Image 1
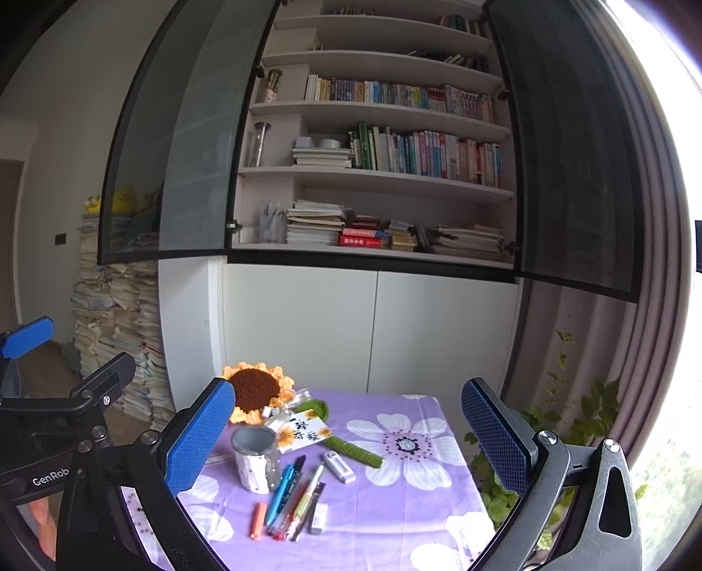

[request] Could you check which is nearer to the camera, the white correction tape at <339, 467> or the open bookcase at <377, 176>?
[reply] white correction tape
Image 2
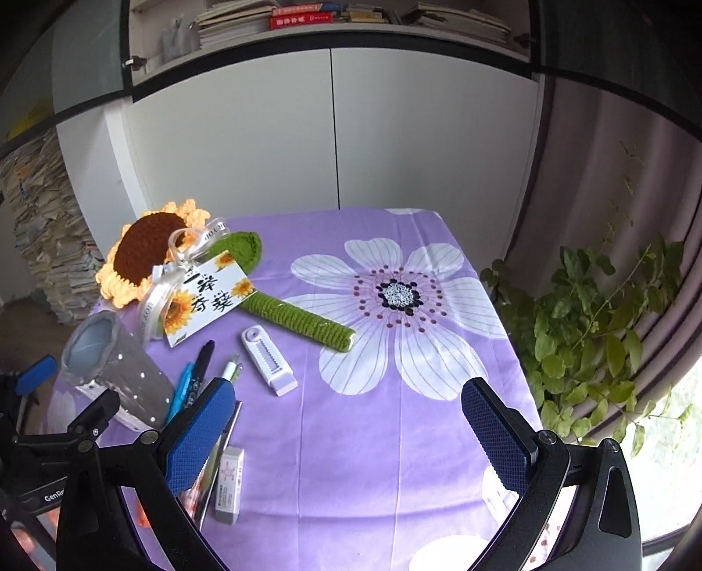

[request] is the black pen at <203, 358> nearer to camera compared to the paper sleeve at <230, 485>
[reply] no
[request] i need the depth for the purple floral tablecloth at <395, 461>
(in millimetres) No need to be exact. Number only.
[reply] 172
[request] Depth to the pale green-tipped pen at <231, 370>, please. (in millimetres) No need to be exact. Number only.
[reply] 212
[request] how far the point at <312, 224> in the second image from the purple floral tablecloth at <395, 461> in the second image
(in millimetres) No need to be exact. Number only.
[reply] 344
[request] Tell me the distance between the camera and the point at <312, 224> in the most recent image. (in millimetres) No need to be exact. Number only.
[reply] 405
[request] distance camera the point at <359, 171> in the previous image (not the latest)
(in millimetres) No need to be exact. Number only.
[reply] 816
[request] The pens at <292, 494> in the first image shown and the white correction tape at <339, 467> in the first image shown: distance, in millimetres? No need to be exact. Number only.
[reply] 99
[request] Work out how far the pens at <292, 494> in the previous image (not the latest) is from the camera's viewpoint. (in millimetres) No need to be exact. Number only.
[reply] 332
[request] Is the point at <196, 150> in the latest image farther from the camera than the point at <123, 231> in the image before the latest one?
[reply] yes
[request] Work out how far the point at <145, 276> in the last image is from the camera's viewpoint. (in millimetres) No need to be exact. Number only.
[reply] 279
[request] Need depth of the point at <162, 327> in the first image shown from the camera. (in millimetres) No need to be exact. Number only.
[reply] 822
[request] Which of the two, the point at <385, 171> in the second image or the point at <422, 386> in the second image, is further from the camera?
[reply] point at <385, 171> in the second image
